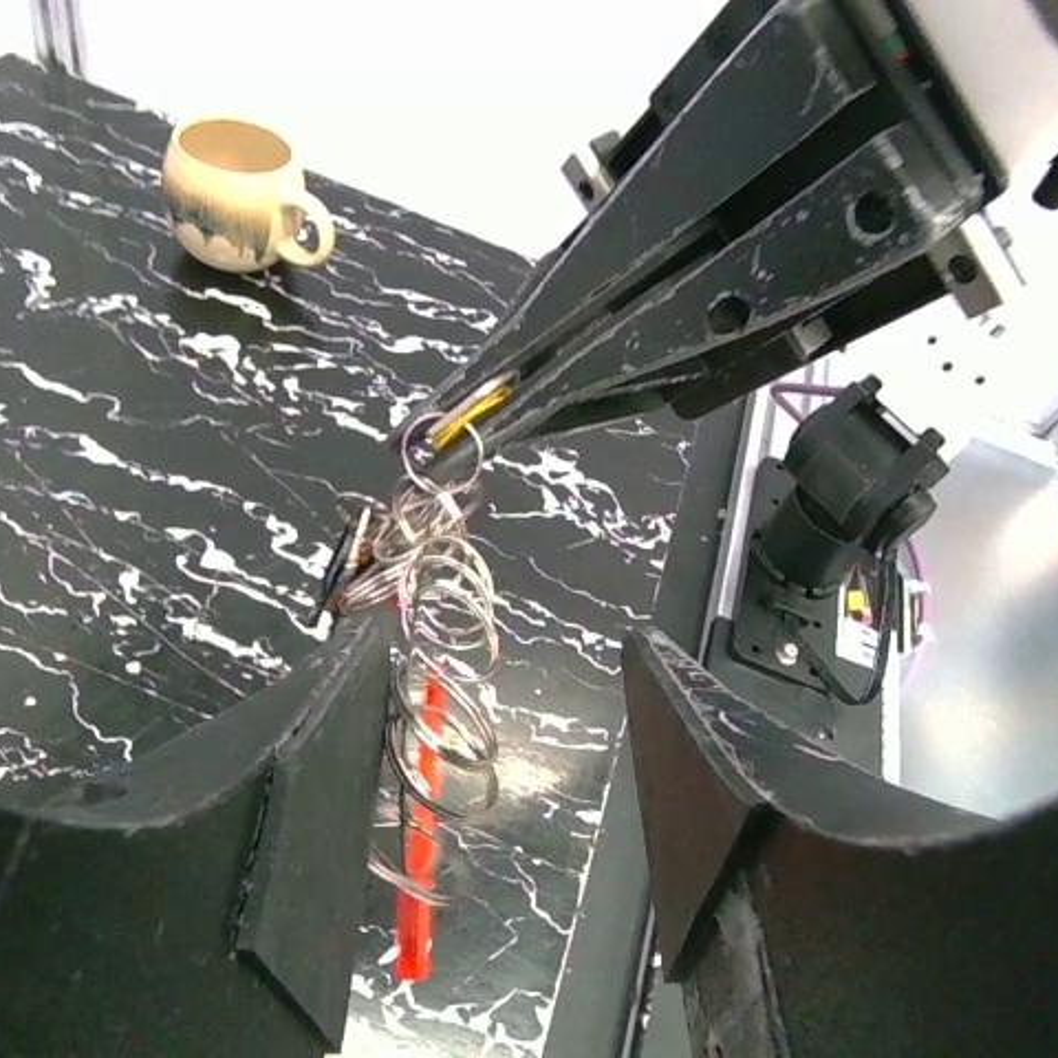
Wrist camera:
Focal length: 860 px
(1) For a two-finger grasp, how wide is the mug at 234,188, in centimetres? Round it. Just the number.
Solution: 10
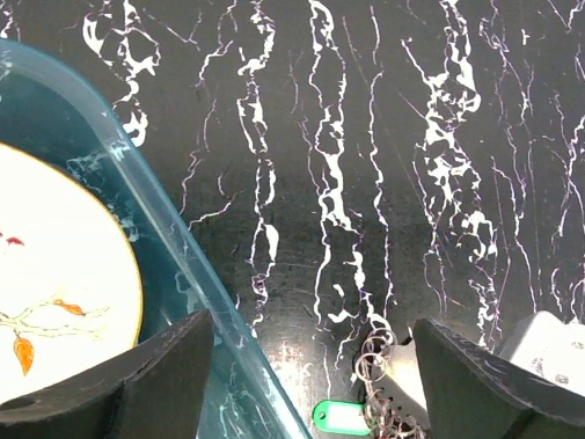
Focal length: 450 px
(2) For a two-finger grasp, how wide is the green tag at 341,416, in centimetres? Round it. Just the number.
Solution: 2
